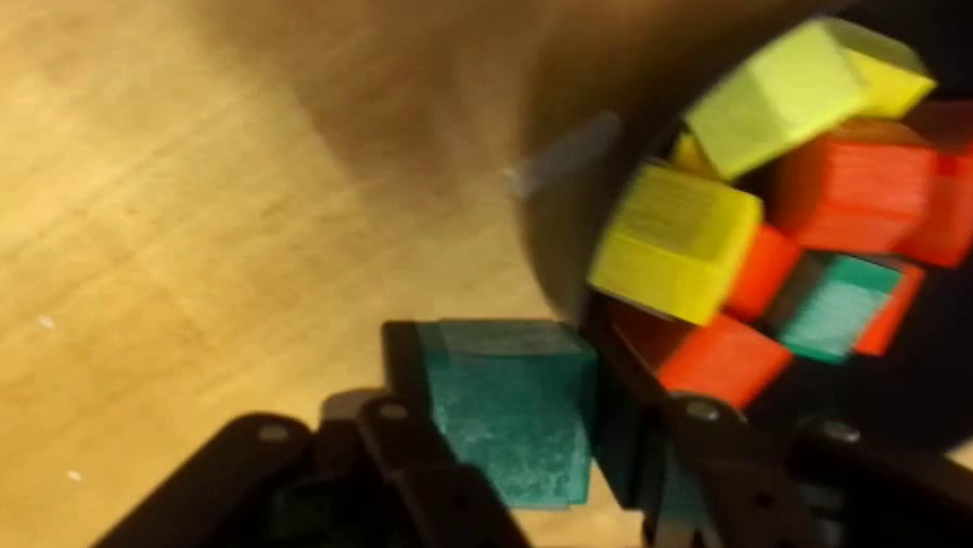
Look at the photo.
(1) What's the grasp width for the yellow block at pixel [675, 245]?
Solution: Approx. 3.8cm.
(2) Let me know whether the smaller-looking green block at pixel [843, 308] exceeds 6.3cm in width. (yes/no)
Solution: No.
